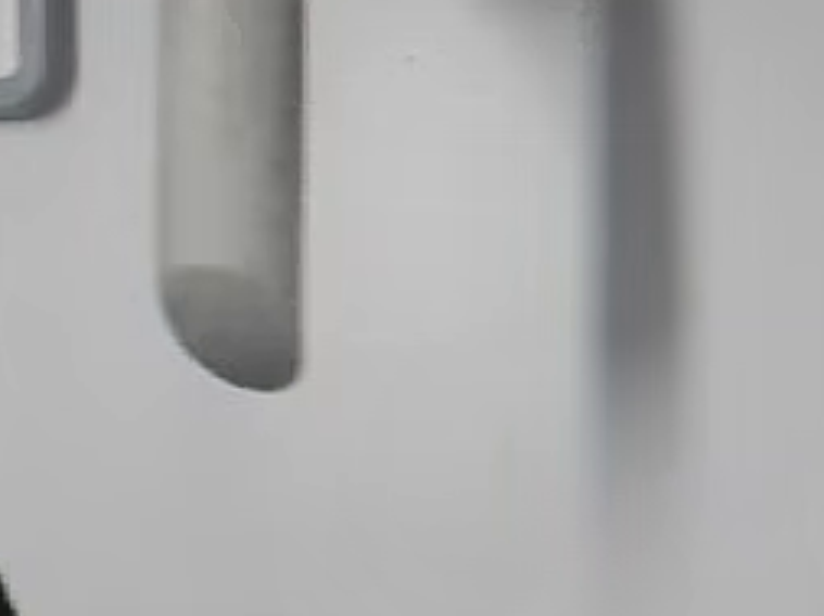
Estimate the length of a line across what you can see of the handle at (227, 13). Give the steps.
Real size ≈ 1.9 cm
Opposite edges: (164, 13), (301, 14)
Size in pixels = √((301 - 164)² + (14 - 13)²) = 137 px
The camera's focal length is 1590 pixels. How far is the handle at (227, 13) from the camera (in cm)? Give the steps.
Depth = focal length · real size / size in pixels = 1590 · 1.9 / 137 = 22.1 cm
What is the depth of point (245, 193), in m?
0.21
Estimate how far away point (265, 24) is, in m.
0.22
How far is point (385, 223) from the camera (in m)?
0.36
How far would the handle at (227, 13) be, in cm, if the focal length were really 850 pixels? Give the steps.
Depth = focal length · real size / size in pixels = 850 · 1.9 / 137 = 11.8 cm
